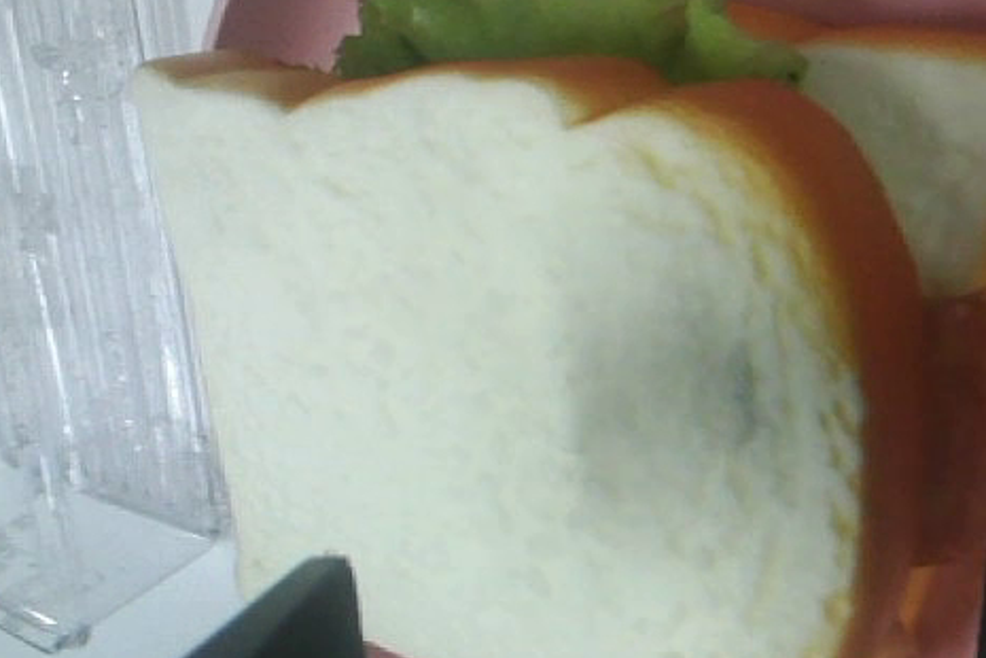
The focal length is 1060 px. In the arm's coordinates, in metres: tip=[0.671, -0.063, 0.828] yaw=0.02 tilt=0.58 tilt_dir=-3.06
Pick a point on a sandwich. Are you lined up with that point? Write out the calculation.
Sandwich: at (601, 310)
Where the gripper would land: (758, 512)
Gap right in the picture ≈ -0.027 m
Gap up in the picture ≈ 0.024 m
Picture right, in the arm's axes = (cos(yaw), sin(yaw)) = (cos(0.02), sin(0.02)) = (1.000, 0.020)
Picture up, in the arm's axes = (-sin(yaw), cos(yaw)) = (-0.020, 1.000)
Move = gap right × picture right + gap up × picture up = -0.027 × (1.000, 0.020) + 0.024 × (-0.020, 1.000) = (-0.027, 0.023) m
Goal = tip + move = (0.671, -0.063) + (-0.027, 0.023) = (0.644, -0.040) m
Distance to move = √((-0.027)² + 0.023²) = 0.035 m
Lined up (within 0.02 m)? 0.035 ≥ 0.02, so no
